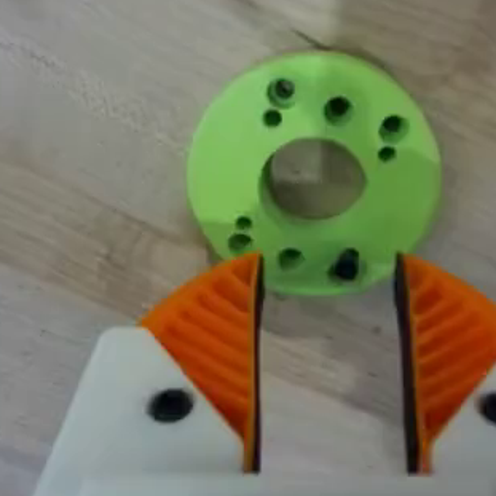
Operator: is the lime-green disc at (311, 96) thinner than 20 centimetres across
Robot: Yes
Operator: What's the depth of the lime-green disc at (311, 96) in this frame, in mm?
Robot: About 188 millimetres.
